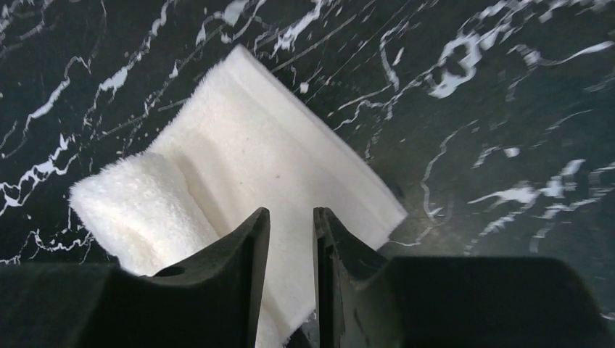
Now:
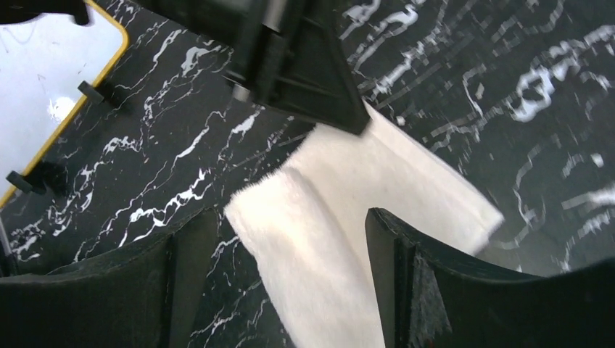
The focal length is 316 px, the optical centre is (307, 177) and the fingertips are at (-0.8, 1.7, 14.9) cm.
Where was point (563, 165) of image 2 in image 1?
[476, 154]
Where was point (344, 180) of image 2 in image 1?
[229, 161]
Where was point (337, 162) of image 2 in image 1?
[222, 138]
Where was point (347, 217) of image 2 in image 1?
[231, 207]
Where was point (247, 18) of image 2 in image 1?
out of view
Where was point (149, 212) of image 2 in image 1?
[0, 188]
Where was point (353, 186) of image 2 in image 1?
[241, 168]
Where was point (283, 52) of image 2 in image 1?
out of view
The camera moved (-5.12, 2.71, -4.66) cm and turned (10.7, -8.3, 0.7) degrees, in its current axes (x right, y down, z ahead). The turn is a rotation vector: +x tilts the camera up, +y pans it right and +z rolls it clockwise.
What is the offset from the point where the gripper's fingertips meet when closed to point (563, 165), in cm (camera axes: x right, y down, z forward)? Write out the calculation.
Match in image 1: (476, 154)
Lens distortion: small
Corrected for the turn = (476, 154) rotated by (-10.7, 8.3, -0.7) degrees = (541, 211)
Shift in y = 211 − 165 = 46 px
Pixels from centre = 211 − 177 = 34 px
Depth = (focal length × move down − pixels from centre × move ahead) ÷ shift = (316 × 2.71 − 34 × (-4.66)) ÷ 46 = (856.36 − (-158.44)) ÷ 46 = 1014.8 ÷ 46 = 22.1 cm
Right of the camera ≈ 18.2 cm
Down from the camera ≈ -0.8 cm
From the fingertips = (right, down, depth) − fingertips = (18.2, -0.8, 22.1) − (-0.8, 1.7, 14.9) = (19.0, -2.5, 7.2) cm
Between the fingers? no
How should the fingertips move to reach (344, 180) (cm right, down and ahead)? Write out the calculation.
Match in image 1: (229, 161)
Lens distortion: small
Corrected for the turn = (229, 161) rotated by (-10.7, 8.3, -0.7) degrees = (276, 221)
Shift in x = 276 − 344 = -68 px
Pixels from centre = 276 − 307 = -31 px
Depth = (focal length × move right − pixels from centre × move ahead) ÷ shift = (316 × (-5.12) − (-31) × (-4.66)) ÷ (-68) = (-1617.92 − 144.46) ÷ (-68) = -1762.38 ÷ (-68) = 25.9 cm
Right of the camera = (x − centre x) × depth ÷ focal length = (344 − 307) × 25.9 ÷ 316 = 3.0 cm
Down from the camera = (y − centre y) × depth ÷ focal length = (180 − 177) × 25.9 ÷ 316 = 0.2 cm
From the fingertips = (right, down, depth) − fingertips = (3.0, 0.2, 25.9) − (-0.8, 1.7, 14.9) = (3.8, -1.5, 11.0) cm
Between the fingers? no
